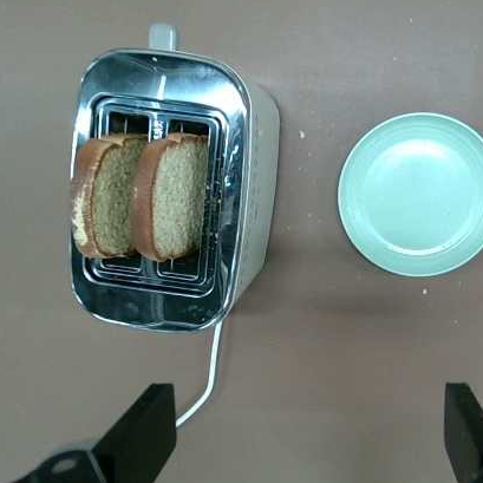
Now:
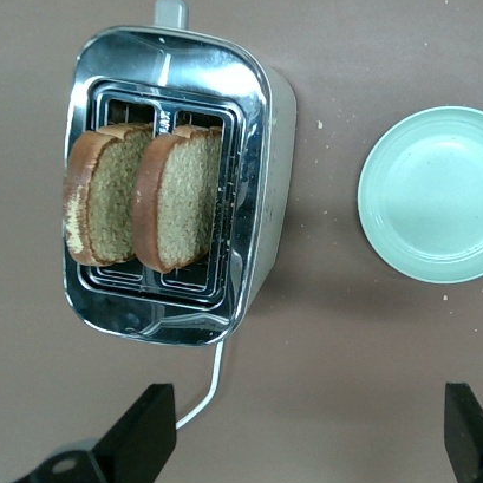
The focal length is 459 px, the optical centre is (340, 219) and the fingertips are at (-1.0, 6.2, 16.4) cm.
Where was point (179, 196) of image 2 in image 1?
[172, 193]
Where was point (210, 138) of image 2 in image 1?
[199, 144]
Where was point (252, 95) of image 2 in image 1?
[234, 104]
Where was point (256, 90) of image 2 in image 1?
[238, 100]
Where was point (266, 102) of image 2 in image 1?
[246, 110]
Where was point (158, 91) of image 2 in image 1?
[152, 103]
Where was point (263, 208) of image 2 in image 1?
[248, 204]
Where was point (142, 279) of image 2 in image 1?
[140, 271]
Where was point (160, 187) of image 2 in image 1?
[154, 183]
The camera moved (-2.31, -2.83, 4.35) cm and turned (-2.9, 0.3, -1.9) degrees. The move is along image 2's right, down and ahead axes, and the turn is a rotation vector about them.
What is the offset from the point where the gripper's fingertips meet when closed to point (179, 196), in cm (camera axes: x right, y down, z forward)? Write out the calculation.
Same point in image 1: (172, 193)
Lens distortion: small
With the camera's turn undone = (172, 193) rotated by (2.9, -0.3, 1.9) degrees = (170, 164)
Parallax in y = 164 - 196 = -32 px
Pixels from centre = 164 - 219 = -55 px
Depth = (focal length * move down - pixels from centre * move ahead) / parallax = (459 * (-2.83) - (-55) * 4.35) / (-32) = (-1298.97 - (-239.25)) / (-32) = -1059.72 / (-32) = 33.1 cm
Right of the camera = (x - centre x) * depth / focal length = (179 - 340) * 33.1 / 459 = -11.6 cm
Down from the camera = (y - centre y) * depth / focal length = (196 - 219) * 33.1 / 459 = -1.7 cm
From the fingertips = (right, down, depth) - fingertips = (-11.6, -1.7, 33.1) - (-1.0, 6.2, 16.4) = (-10.6, -7.9, 16.7) cm
Between the fingers? no
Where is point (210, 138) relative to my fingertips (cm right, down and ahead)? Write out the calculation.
Same point in image 1: (199, 144)
Lens distortion: small
With the camera's turn undone = (199, 144) rotated by (2.9, -0.3, 1.9) degrees = (198, 115)
Parallax in y = 115 - 138 = -23 px
Pixels from centre = 115 - 219 = -104 px
Depth = (focal length * move down - pixels from centre * move ahead) / parallax = (459 * (-2.83) - (-104) * 4.35) / (-23) = (-1298.97 - (-452.4)) / (-23) = -846.57 / (-23) = 36.8 cm
Right of the camera = (x - centre x) * depth / focal length = (210 - 340) * 36.8 / 459 = -10.4 cm
Down from the camera = (y - centre y) * depth / focal length = (138 - 219) * 36.8 / 459 = -6.5 cm
From the fingertips = (right, down, depth) - fingertips = (-10.4, -6.5, 36.8) - (-1.0, 6.2, 16.4) = (-9.4, -12.7, 20.4) cm
Between the fingers? no
